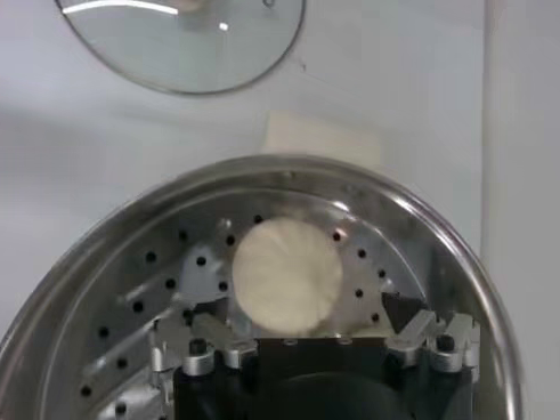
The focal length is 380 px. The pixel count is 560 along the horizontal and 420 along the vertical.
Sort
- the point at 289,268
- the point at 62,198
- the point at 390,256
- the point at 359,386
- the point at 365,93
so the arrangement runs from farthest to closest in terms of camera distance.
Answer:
the point at 365,93, the point at 62,198, the point at 390,256, the point at 289,268, the point at 359,386

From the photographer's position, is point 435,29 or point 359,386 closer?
point 359,386

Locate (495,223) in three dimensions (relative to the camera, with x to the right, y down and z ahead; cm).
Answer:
(29.0, 1.8, 49.4)

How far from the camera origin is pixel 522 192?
1.678ft

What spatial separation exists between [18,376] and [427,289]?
0.848ft

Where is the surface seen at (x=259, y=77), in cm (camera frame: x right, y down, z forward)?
(-2.4, -15.7, 44.7)

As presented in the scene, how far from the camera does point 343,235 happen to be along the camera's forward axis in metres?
0.29

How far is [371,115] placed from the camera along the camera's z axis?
1.556 ft

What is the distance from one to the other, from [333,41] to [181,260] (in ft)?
1.17

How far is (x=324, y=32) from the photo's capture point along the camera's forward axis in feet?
1.56

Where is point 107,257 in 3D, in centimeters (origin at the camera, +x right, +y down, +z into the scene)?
(-11.1, 3.1, 24.5)

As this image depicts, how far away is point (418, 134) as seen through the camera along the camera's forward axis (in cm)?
48.7

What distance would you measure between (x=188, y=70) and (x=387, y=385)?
0.39 m

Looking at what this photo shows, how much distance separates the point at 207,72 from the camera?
0.43 metres

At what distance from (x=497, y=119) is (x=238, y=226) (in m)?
0.44

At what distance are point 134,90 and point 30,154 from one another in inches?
4.80

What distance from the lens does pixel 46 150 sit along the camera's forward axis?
1.267 ft

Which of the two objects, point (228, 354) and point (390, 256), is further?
point (390, 256)

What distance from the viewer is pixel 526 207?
510 millimetres

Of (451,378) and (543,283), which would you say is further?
(543,283)

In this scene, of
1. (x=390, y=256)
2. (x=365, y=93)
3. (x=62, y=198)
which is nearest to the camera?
(x=390, y=256)

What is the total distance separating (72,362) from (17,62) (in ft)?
1.06

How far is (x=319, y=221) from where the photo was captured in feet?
0.92
